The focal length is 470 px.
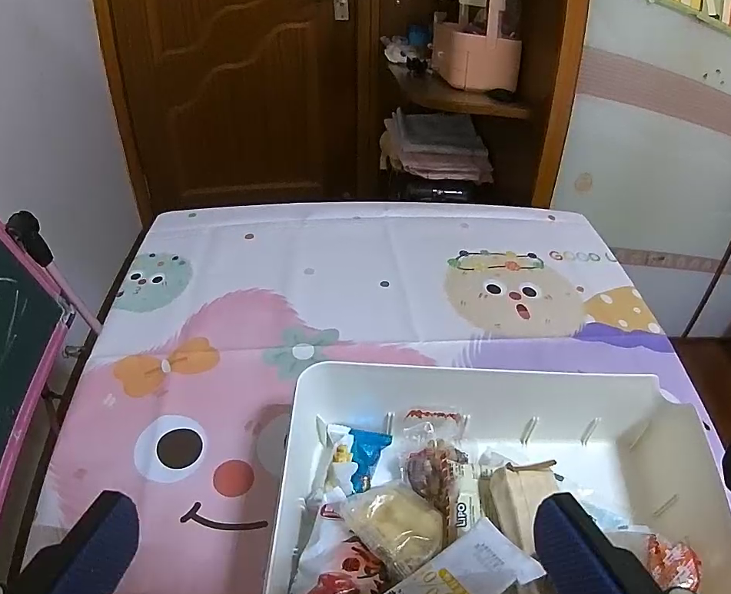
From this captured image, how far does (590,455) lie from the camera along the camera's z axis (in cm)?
36.5

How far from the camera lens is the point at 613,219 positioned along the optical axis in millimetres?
1138

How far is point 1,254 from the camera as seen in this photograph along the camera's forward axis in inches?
21.74

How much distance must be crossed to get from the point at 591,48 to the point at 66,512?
1.169 m

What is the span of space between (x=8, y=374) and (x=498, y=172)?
1.230 meters

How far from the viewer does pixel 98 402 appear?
15.53 inches

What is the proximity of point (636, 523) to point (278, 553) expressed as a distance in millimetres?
293

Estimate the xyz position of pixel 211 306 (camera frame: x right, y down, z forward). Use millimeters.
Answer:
(-168, 8, 501)

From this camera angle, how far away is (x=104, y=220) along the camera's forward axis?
1.396m

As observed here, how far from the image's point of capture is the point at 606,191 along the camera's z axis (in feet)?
3.546

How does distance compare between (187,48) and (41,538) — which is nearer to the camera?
(41,538)

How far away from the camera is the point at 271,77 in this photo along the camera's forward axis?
4.737 ft

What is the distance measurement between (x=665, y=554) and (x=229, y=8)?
163.2 centimetres

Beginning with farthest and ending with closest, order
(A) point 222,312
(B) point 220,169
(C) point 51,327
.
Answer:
1. (B) point 220,169
2. (C) point 51,327
3. (A) point 222,312

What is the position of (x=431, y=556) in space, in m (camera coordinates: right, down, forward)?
(0.041, 0.150, 0.245)

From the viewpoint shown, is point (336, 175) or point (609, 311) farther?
point (336, 175)

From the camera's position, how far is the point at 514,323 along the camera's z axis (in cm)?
49.5

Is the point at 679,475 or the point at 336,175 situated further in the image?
the point at 336,175

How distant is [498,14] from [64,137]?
1.188m

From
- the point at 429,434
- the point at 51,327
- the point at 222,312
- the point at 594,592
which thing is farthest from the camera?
the point at 51,327

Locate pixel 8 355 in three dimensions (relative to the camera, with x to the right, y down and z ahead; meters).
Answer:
(-0.502, 0.065, 0.526)

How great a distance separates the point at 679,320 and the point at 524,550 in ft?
4.998

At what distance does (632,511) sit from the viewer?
32.3 cm
